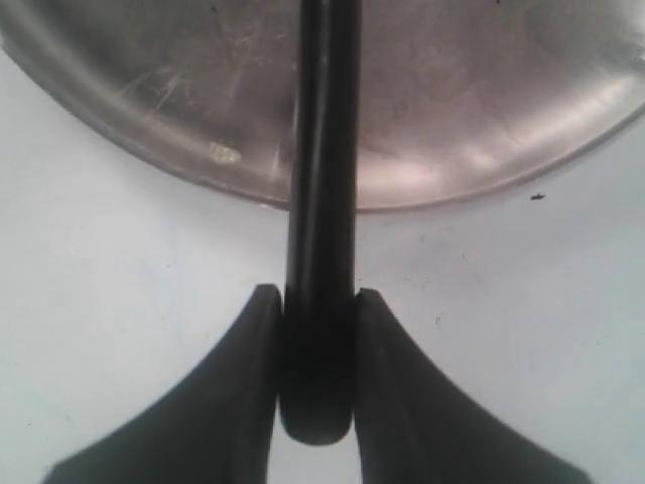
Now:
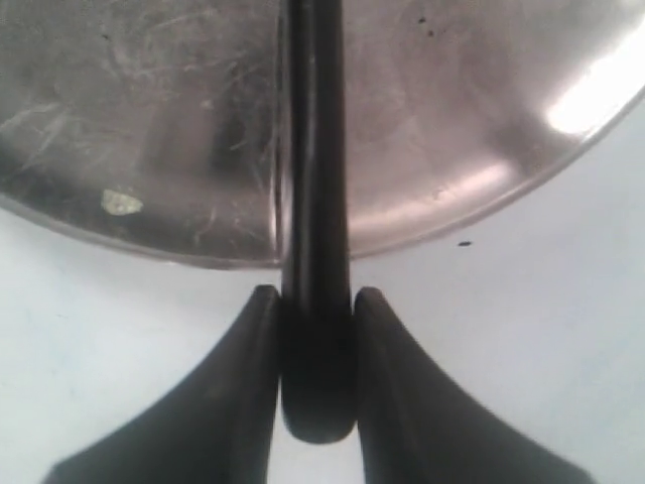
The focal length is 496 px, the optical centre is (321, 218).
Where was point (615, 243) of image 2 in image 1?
out of view
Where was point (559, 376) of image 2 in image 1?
[643, 330]
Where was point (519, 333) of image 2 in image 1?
[601, 285]
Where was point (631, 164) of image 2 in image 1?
out of view
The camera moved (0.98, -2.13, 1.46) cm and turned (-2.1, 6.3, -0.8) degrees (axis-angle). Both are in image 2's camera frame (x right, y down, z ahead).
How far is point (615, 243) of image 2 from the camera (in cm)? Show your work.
In image 1: out of view, so can't triangulate
Depth by eye ≈ 16.8 cm
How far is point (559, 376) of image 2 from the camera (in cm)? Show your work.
In image 1: (643, 330)
Lens distortion: small
With the camera's turn undone = (643, 330) rotated by (2.1, -6.3, 0.8) degrees = (567, 309)
Disparity in y = 309 - 376 = -67 px
Pixels from centre = 309 - 218 = 91 px
Depth = (focal length · move down - pixels from centre · move ahead) / disparity = (496 · (-2.13) - 91 · 1.46) / (-67) = (-1056.48 - 132.86) / (-67) = -1189.34 / (-67) = 17.8 cm
